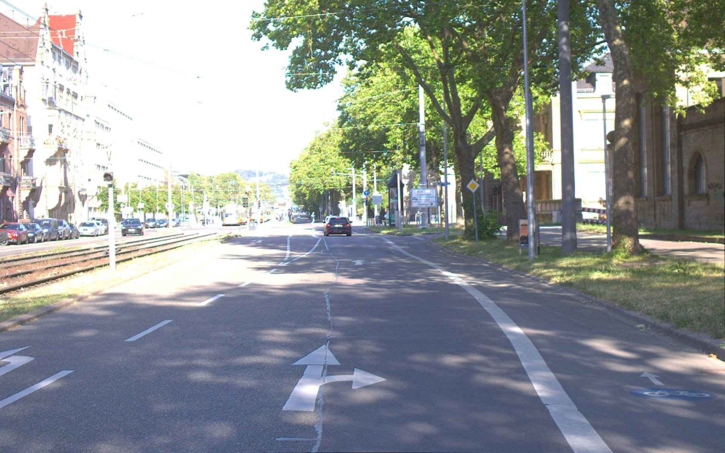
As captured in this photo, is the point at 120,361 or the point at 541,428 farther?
the point at 120,361

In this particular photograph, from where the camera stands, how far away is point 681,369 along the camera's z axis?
14076 mm

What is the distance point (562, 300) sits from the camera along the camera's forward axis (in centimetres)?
2468

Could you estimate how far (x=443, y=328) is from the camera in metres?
18.4

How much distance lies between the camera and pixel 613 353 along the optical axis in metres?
15.4

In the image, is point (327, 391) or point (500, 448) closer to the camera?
point (500, 448)

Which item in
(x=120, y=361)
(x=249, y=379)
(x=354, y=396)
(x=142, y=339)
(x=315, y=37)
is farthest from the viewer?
(x=315, y=37)

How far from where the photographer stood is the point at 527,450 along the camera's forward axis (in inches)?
353

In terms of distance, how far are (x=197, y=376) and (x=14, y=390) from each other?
1903 millimetres

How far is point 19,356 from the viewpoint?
14.7 metres

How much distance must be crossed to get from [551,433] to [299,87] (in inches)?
1528

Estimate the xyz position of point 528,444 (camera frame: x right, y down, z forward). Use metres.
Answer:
(1.19, 1.58, 9.21)

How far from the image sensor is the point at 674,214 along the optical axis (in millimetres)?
60821

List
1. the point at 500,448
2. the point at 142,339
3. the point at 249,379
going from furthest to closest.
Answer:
the point at 142,339, the point at 249,379, the point at 500,448

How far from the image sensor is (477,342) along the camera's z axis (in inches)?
648

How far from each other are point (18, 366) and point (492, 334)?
6.64m

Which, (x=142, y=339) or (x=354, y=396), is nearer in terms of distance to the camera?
(x=354, y=396)

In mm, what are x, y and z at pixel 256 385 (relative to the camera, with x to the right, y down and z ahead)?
(-987, 1551, 12356)

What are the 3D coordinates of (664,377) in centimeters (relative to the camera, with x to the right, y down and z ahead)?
(314, 159, 1332)

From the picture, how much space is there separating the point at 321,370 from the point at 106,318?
7577 mm

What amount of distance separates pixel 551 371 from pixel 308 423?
433 centimetres

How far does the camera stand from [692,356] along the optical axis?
15336 mm

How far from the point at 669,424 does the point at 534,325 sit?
887 cm
